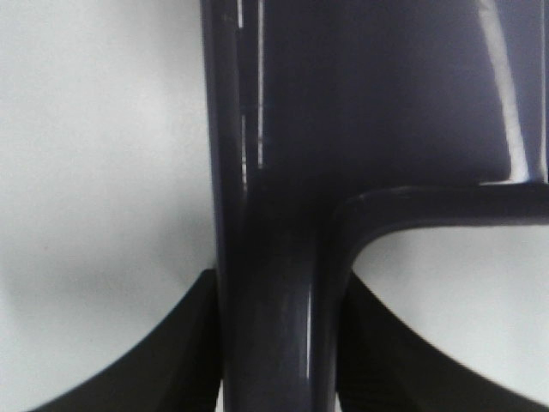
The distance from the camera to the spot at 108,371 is 0.07 meters.
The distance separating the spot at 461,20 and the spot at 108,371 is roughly 0.11 meters.
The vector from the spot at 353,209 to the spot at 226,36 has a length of 0.06 meters.
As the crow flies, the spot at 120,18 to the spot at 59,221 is 0.06 meters.
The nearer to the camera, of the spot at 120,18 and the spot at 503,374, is the spot at 120,18.
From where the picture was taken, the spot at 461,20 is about 0.11 meters away.
